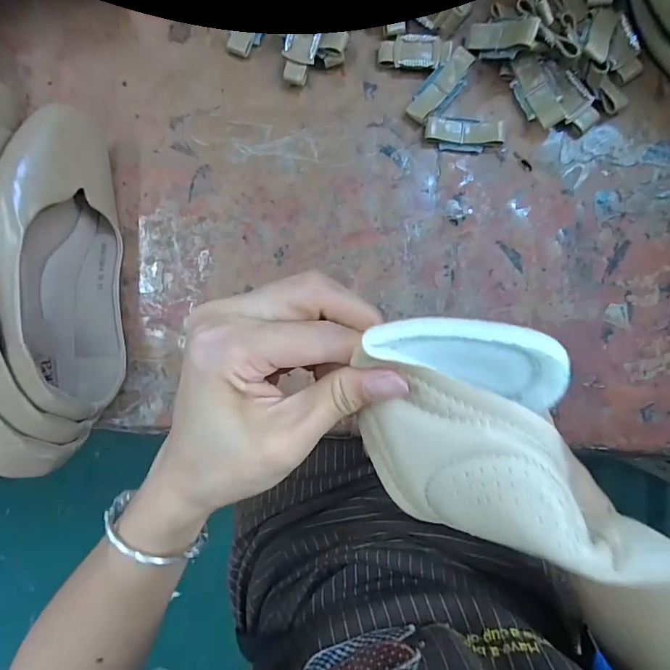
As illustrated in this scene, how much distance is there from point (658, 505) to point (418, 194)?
39.78 inches

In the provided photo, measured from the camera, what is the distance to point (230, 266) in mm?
374

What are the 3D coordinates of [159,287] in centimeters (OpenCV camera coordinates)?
(-15.9, -4.3, 37.3)

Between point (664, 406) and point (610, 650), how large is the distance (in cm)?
19.3

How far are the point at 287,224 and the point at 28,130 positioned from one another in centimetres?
20.2

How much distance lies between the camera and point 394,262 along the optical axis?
1.197 feet

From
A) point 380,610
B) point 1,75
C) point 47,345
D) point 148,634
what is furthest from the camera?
point 1,75

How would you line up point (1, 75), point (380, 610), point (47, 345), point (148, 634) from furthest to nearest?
point (1, 75) > point (47, 345) > point (380, 610) > point (148, 634)

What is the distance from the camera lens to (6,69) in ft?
1.219

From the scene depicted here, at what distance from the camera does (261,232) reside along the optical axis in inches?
14.51

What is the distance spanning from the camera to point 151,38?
1.232ft

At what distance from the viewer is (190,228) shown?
37.4 centimetres

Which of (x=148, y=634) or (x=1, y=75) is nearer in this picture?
(x=148, y=634)

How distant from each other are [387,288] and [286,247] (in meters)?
0.097

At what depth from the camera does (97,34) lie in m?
0.378

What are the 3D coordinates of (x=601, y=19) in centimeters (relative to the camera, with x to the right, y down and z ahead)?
(22.2, -26.2, 34.4)

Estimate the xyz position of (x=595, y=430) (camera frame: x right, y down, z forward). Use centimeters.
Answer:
(22.4, 8.2, 35.6)

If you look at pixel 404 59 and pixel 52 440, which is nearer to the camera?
pixel 52 440

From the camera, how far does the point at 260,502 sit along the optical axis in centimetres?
43.5

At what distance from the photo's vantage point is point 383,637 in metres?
0.270

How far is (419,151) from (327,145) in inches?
3.22

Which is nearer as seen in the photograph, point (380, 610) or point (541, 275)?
point (380, 610)

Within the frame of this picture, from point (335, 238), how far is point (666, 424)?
12.79 inches
